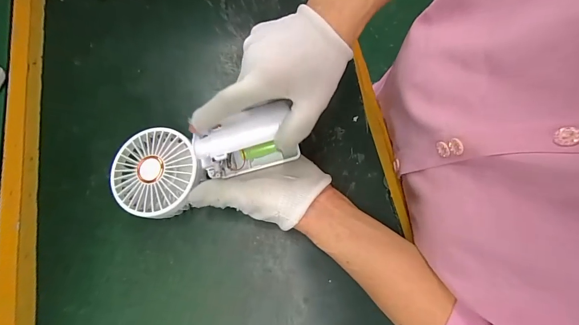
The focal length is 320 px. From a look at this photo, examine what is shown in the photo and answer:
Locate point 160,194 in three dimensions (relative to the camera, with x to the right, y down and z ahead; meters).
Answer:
(-0.123, 0.031, 0.306)

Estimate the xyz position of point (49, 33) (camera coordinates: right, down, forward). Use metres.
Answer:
(-0.309, -0.166, 0.414)

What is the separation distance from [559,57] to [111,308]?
1.346 ft

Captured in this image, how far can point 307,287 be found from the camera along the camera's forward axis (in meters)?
0.323

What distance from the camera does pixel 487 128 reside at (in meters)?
0.215

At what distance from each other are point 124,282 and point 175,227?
71 mm

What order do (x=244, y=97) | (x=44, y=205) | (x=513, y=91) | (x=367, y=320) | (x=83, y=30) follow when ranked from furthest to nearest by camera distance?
(x=83, y=30), (x=44, y=205), (x=367, y=320), (x=244, y=97), (x=513, y=91)

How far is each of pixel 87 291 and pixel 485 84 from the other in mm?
396

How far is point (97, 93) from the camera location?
38.6cm

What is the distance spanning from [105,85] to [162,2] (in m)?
0.135

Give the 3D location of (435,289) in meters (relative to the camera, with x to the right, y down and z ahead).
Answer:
(0.119, 0.103, 0.261)

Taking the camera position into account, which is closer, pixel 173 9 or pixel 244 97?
pixel 244 97

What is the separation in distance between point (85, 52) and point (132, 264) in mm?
269

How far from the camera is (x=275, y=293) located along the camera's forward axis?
322 mm

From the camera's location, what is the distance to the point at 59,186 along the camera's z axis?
0.352m

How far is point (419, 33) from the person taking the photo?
0.277 m

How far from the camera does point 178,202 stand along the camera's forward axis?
30.1cm

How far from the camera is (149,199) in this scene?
0.306 metres

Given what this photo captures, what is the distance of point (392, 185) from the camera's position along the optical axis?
1.148 ft

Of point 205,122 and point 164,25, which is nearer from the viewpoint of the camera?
point 205,122

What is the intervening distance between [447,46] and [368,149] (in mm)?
142

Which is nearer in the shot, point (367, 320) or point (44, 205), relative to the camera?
point (367, 320)

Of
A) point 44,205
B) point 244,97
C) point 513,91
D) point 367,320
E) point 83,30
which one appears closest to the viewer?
point 513,91
